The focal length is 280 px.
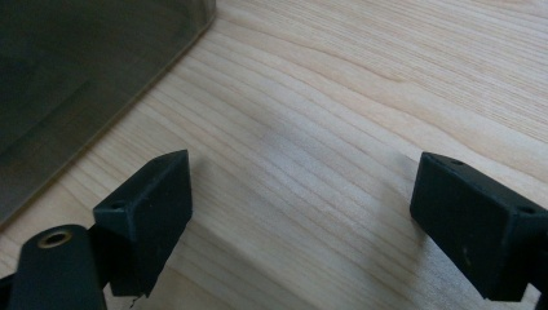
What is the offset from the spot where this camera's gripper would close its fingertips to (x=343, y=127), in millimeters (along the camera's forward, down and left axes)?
(5, -18, -20)

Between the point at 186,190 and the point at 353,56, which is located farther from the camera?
the point at 353,56

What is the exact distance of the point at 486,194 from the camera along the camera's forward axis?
0.207 feet

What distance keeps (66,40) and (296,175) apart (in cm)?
8.7

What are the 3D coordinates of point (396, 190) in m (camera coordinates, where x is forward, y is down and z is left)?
(0.104, 0.013, -0.046)

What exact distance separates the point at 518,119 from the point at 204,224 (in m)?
0.136

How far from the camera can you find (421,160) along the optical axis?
8.4 cm

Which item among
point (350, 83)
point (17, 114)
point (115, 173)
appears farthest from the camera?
point (350, 83)

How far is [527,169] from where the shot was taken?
10.8 centimetres

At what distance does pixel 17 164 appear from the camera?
92mm

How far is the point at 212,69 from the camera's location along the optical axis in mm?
133

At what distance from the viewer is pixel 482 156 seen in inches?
4.35

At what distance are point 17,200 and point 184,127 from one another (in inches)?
2.48

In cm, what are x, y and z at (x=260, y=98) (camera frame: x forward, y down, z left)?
(12.4, -2.5, 0.6)

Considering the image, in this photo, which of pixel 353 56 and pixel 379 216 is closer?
pixel 379 216

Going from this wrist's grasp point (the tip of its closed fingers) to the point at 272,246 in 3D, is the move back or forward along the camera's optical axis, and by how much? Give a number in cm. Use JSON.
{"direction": "back", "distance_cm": 1.7}

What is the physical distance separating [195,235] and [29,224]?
60 millimetres

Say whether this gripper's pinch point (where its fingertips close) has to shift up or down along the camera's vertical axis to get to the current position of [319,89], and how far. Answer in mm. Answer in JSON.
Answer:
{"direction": "up", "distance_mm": 36}

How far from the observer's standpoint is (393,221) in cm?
9.9

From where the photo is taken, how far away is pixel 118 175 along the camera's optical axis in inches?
4.23

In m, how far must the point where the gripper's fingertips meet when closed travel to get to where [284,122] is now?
0.022

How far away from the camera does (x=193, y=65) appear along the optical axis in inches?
5.27

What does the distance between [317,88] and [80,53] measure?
9.0 cm

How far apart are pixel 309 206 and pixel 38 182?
9.9 cm

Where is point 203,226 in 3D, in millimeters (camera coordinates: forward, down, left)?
(98, 25, 24)

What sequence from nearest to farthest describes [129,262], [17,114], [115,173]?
[129,262] < [17,114] < [115,173]

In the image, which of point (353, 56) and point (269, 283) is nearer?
point (269, 283)
